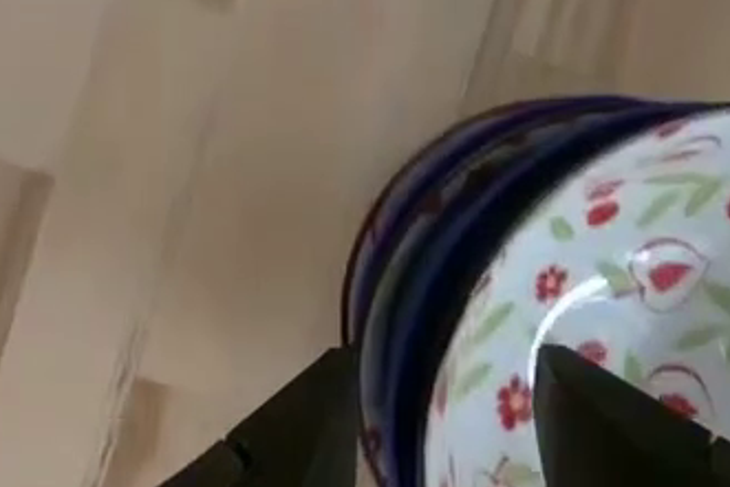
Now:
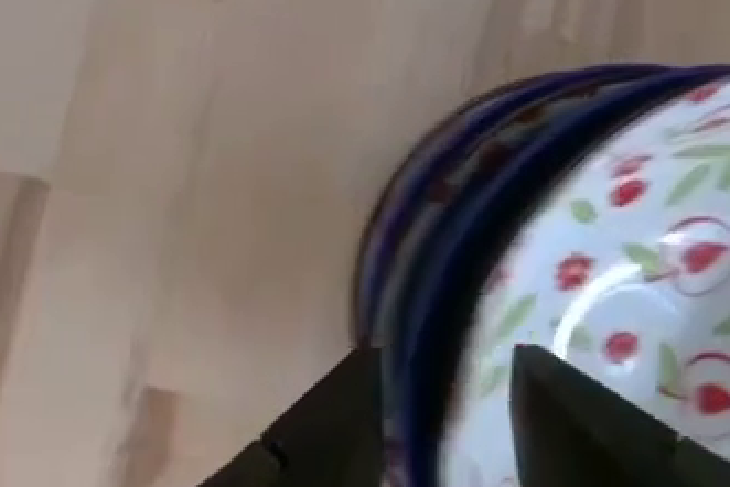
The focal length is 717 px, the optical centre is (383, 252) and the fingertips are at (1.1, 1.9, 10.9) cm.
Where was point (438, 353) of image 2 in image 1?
[423, 354]
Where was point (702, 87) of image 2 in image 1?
[670, 122]
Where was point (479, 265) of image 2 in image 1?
[465, 274]
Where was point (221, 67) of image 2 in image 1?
[226, 76]
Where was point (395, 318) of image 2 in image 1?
[383, 319]
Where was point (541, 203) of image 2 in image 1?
[523, 219]
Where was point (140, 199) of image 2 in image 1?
[140, 198]
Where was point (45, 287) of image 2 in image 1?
[44, 279]
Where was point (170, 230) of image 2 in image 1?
[168, 229]
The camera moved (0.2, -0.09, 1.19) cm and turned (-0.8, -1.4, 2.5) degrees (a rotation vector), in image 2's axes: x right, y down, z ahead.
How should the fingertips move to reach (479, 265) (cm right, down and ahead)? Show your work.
Same point in image 1: (465, 274)
Lens distortion: small
Without the rotation = (465, 274) rotated by (0.8, 1.4, -2.5) degrees = (483, 260)
Parallax in y = 260 - 265 = -5 px, too small to triangulate
Depth by eye ≈ 11.0 cm
Right of the camera = (x - centre x) × depth / focal length = (479 - 383) × 11.0 / 717 = 1.5 cm
Down from the camera = (y - centre y) × depth / focal length = (265 - 252) × 11.0 / 717 = 0.2 cm
From the fingertips = (right, down, depth) - fingertips = (1.5, 0.2, 11.0) - (1.1, 1.9, 10.9) = (0.4, -1.7, 0.1) cm
If I closed now, would that point be between the fingertips? maybe
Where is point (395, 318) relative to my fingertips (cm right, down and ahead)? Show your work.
Same point in image 1: (383, 319)
Lens distortion: small, but the shift is too small to rely on once the turn is undone
Depth by eye ≈ 13.0 cm
Right of the camera = (x - centre x) × depth / focal length = (395 - 383) × 13.0 / 717 = 0.2 cm
Down from the camera = (y - centre y) × depth / focal length = (318 - 252) × 13.0 / 717 = 1.2 cm
From the fingertips = (right, down, depth) - fingertips = (0.2, 1.2, 13.0) - (1.1, 1.9, 10.9) = (-0.9, -0.7, 2.1) cm
If I closed now, would that point be between the fingertips? no
